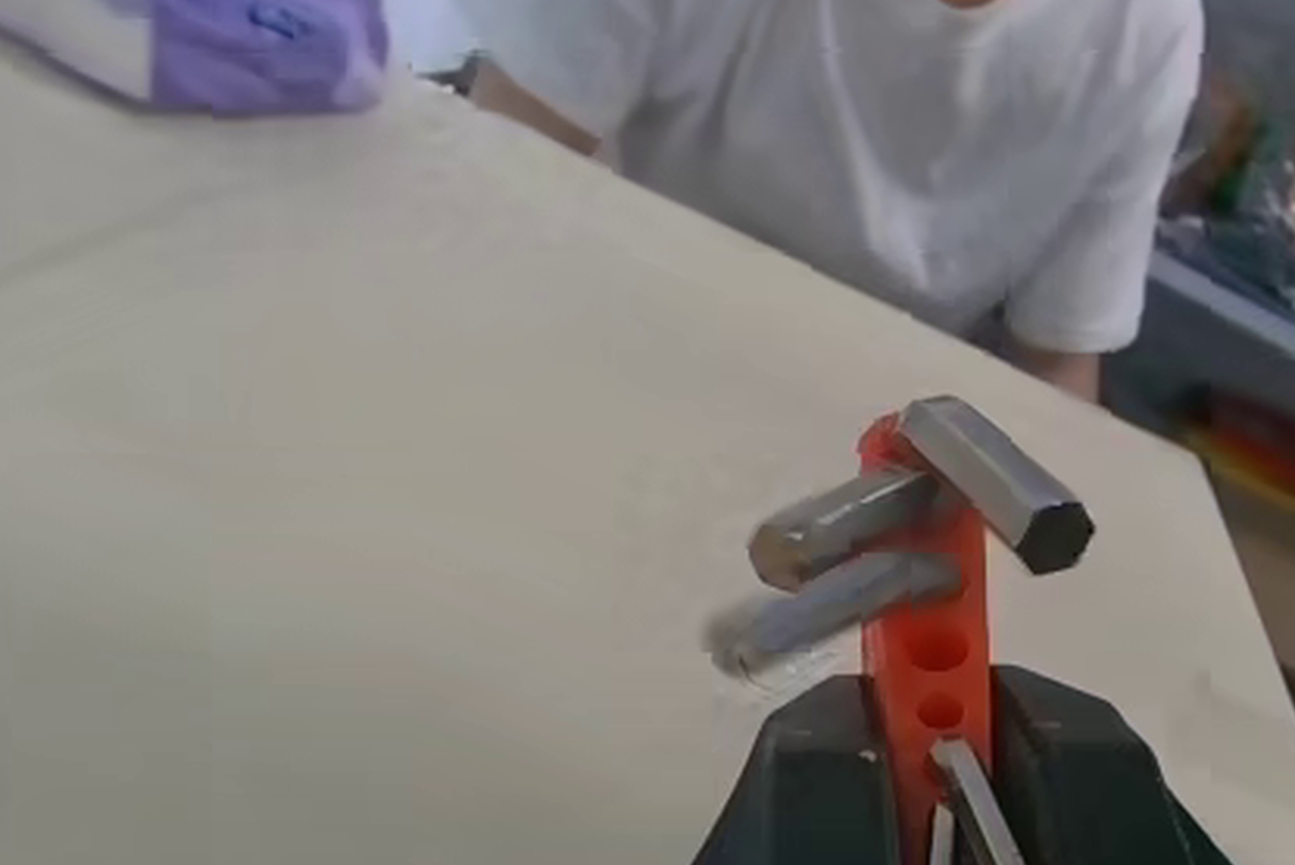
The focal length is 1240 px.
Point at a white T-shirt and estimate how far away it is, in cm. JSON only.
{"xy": [719, 10], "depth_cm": 77.2}
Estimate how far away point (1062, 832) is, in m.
0.073
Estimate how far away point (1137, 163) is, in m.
0.828
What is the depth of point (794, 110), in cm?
79.7
